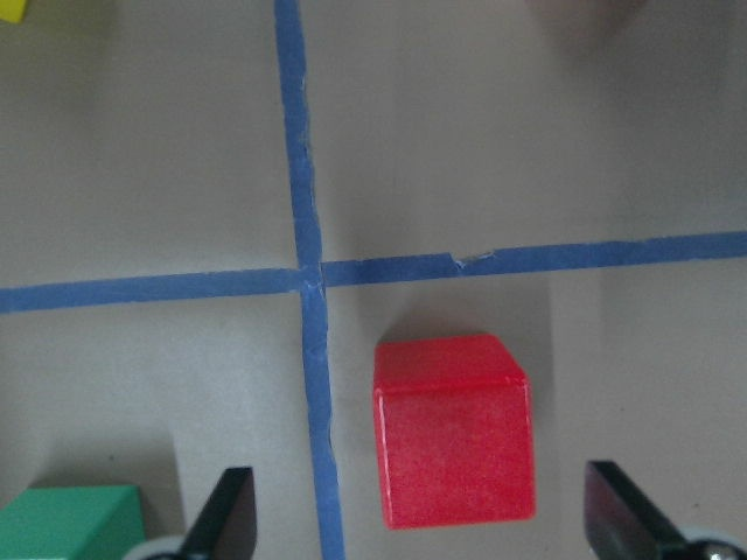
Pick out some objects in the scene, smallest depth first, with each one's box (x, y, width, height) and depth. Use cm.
red cube: [374, 335, 162, 193]; 16.8 cm
green cube: [0, 485, 145, 75]; 19.7 cm

